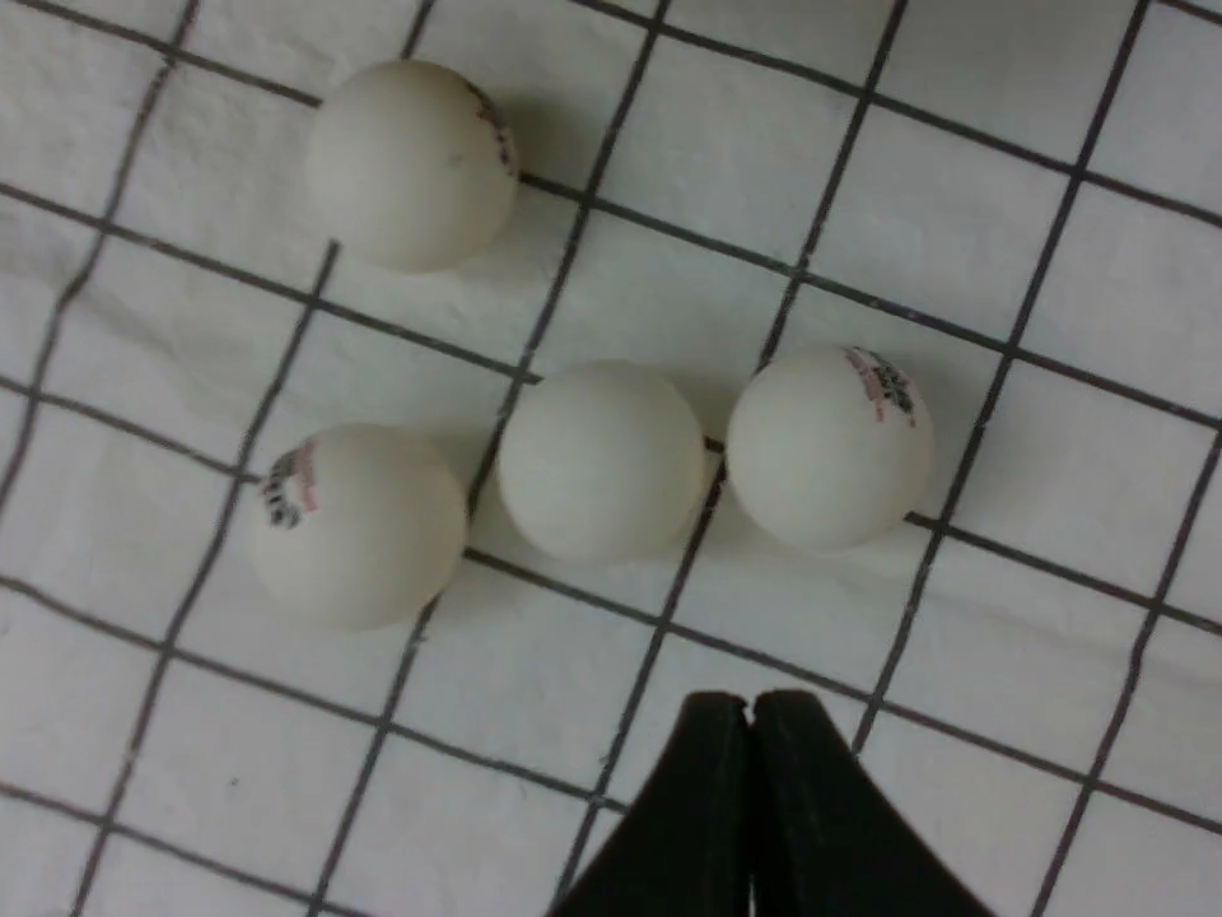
Input: Give your best guess for how wide the table tennis ball @ column 409, row 163 is. Tell me briefly.
Output: Edge to edge, the table tennis ball @ column 409, row 163 spans 0.039 m.
Input: Report the depth value at the table tennis ball @ column 409, row 163. Tell me briefly.
Output: The table tennis ball @ column 409, row 163 sits 0.213 m from the camera.
